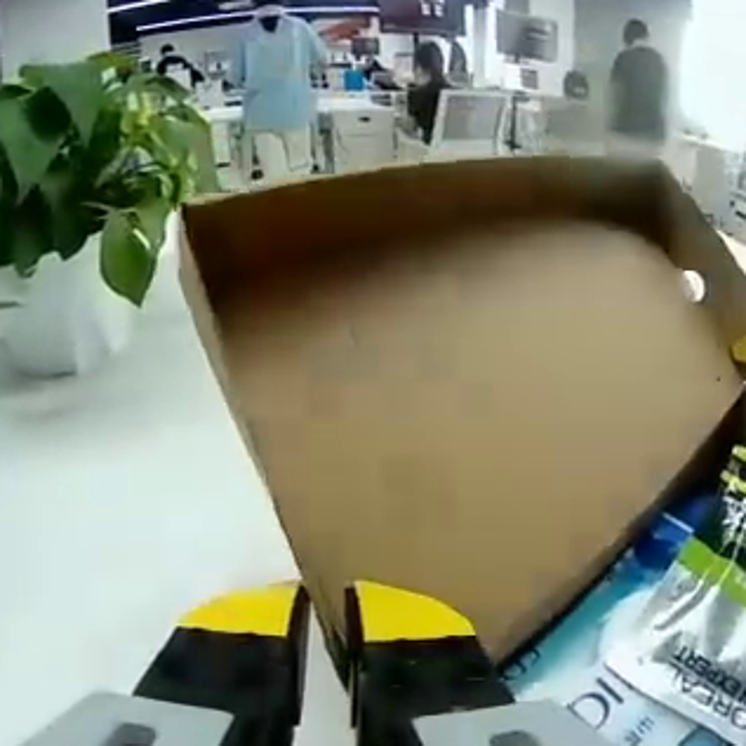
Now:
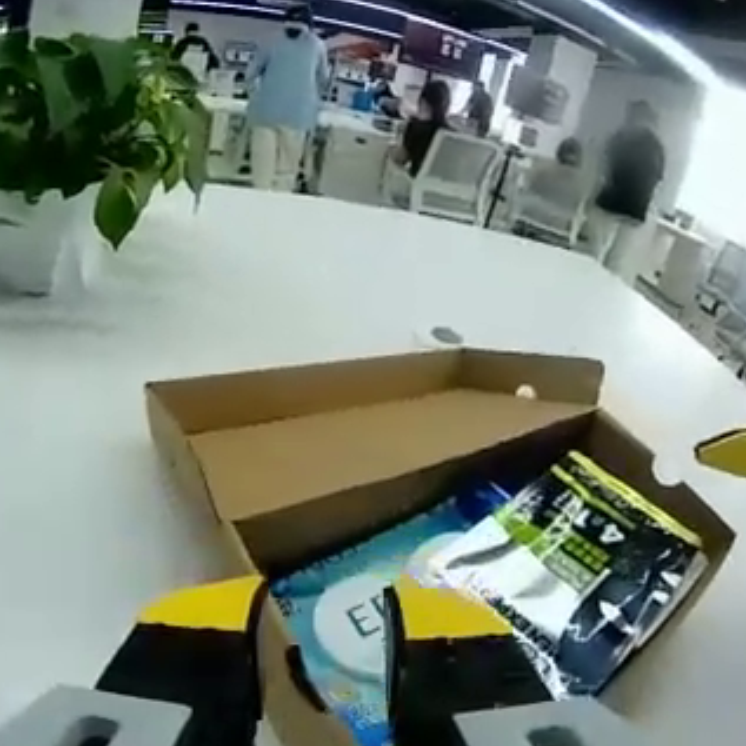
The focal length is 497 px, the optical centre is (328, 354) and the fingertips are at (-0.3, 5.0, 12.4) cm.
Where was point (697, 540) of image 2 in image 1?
out of view
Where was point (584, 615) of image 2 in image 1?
out of view
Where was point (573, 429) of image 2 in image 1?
[728, 420]
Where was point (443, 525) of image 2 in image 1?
[627, 585]
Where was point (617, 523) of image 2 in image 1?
out of view
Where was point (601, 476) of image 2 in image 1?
out of view
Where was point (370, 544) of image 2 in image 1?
[558, 632]
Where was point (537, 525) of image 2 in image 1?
[725, 555]
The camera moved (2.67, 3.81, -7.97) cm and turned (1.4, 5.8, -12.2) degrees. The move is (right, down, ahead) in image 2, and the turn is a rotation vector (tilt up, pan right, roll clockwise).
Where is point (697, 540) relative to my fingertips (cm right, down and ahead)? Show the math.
Same point in image 1: out of view, so can't triangulate
Depth by eye ≈ 23.3 cm
Right of the camera ≈ 23.3 cm
Down from the camera ≈ 11.7 cm
From the fingertips = (right, down, depth) - fingertips = (23.3, 11.7, 23.3) - (-0.3, 5.0, 12.4) = (23.6, 6.7, 10.9) cm
Would the fingertips close on that exact spot? no
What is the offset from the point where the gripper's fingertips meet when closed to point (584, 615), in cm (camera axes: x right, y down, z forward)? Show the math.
Same point in image 1: out of view, so can't triangulate
Depth by eye ≈ 20.7 cm
Right of the camera ≈ 13.3 cm
Down from the camera ≈ 13.5 cm
From the fingertips = (right, down, depth) - fingertips = (13.3, 13.5, 20.7) - (-0.3, 5.0, 12.4) = (13.6, 8.5, 8.3) cm
Would the fingertips close on that exact spot? no
